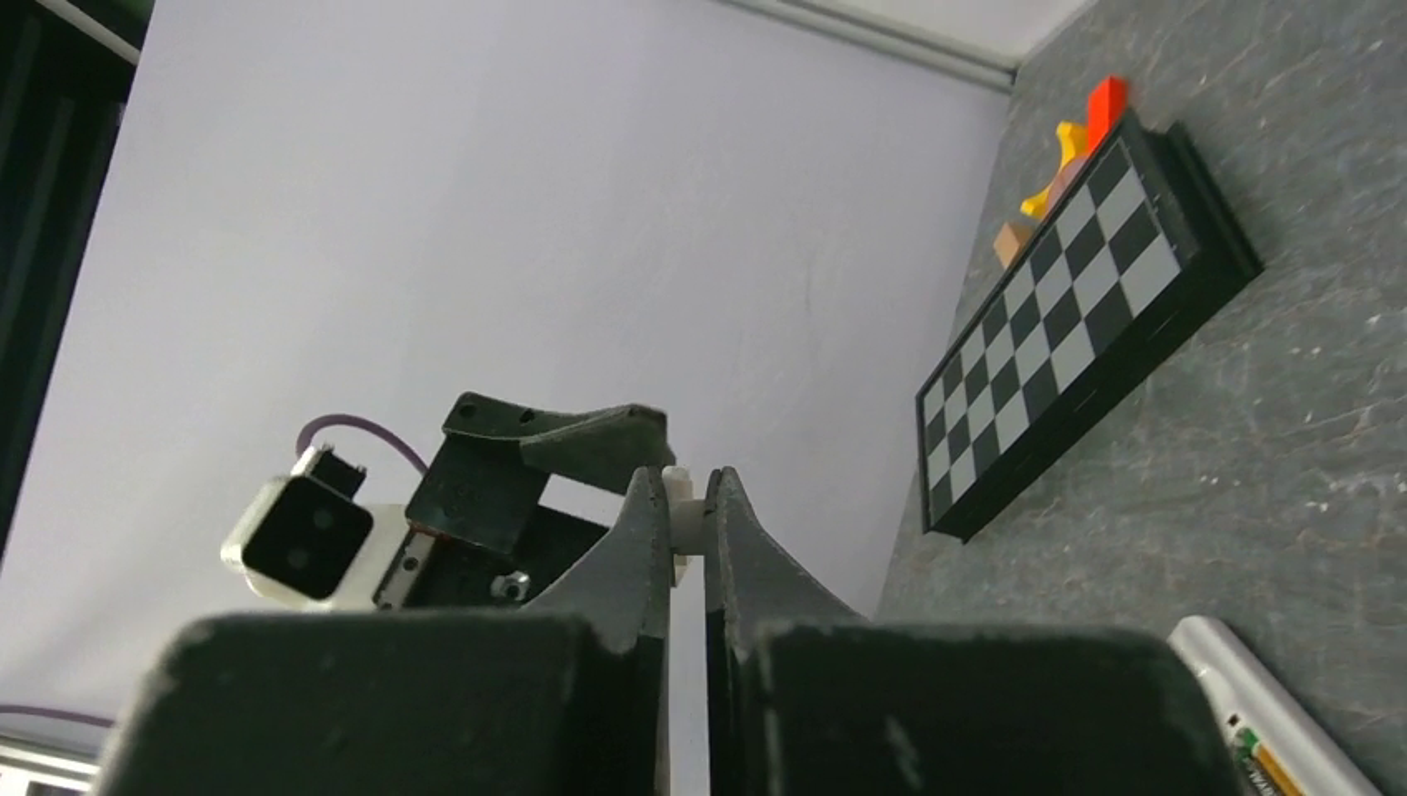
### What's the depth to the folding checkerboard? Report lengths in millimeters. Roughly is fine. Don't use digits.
four hundred twenty-one millimetres

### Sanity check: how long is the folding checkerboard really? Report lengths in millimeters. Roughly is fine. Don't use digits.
three hundred one millimetres

